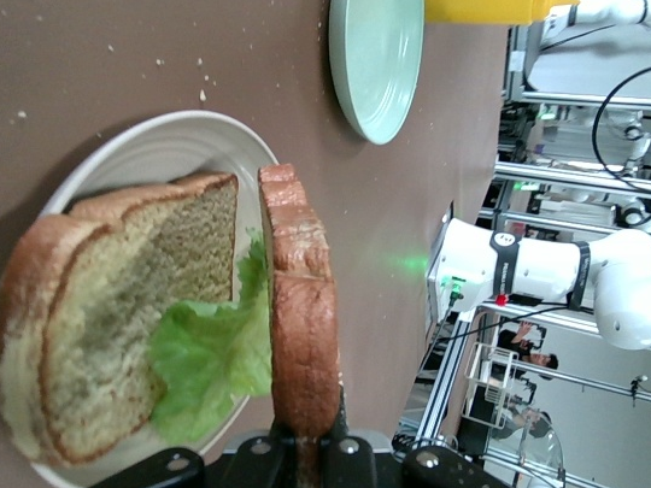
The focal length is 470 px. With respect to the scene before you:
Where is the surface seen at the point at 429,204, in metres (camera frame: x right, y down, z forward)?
(0.181, -0.069, 0.804)

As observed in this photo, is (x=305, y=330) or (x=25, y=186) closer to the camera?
(x=305, y=330)

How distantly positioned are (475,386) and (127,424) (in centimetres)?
210.6

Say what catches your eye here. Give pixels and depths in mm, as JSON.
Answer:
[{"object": "bread slice", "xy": [299, 303], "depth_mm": 126}]

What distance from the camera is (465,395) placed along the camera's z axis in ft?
6.708

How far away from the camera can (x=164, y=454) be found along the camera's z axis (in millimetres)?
114

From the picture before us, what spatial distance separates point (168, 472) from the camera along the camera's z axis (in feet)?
0.352

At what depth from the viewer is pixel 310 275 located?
132 millimetres

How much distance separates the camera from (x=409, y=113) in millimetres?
607

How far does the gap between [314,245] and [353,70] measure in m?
0.320

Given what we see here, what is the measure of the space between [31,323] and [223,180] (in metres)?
0.127

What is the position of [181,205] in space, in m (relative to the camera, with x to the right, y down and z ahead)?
(-0.069, -0.019, 0.226)

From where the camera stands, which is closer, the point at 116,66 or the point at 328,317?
the point at 328,317

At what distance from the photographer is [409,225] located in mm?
708

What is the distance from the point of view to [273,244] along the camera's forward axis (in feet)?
0.454

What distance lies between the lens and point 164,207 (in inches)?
8.43

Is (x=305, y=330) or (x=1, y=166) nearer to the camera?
(x=305, y=330)

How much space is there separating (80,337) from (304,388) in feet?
0.332
